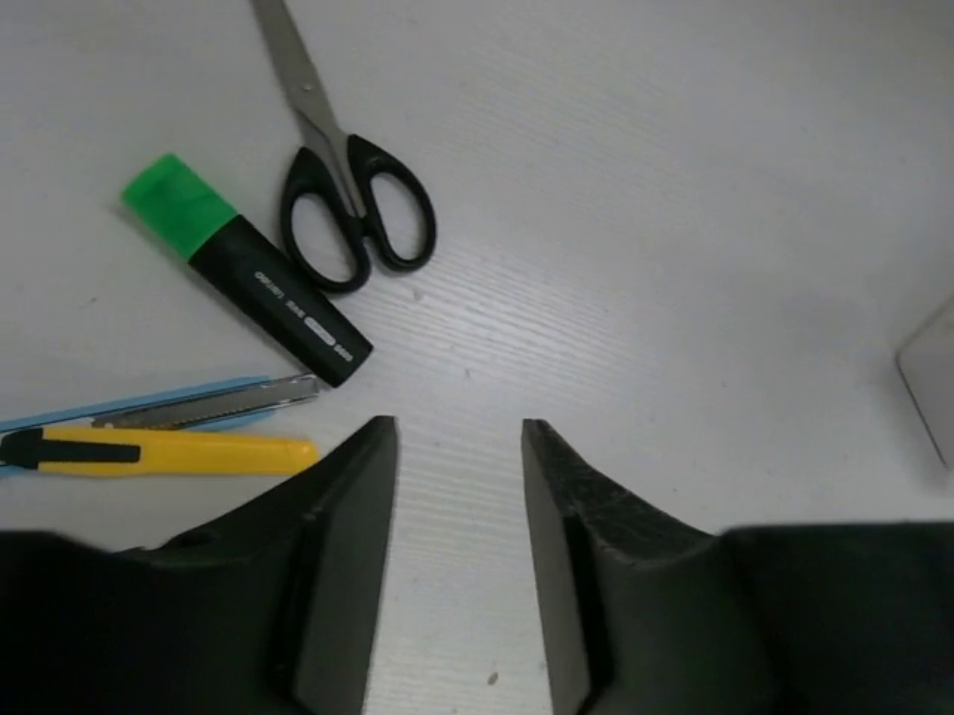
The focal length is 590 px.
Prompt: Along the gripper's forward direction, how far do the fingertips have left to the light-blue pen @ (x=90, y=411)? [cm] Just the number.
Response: 3.6

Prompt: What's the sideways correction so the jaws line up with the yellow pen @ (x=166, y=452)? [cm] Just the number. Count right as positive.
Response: -10.5

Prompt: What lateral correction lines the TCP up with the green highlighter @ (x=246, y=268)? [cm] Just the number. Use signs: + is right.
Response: -8.1

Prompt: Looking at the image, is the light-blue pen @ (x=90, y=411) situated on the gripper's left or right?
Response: left

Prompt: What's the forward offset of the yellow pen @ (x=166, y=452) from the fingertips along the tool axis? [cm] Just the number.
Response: 2.3

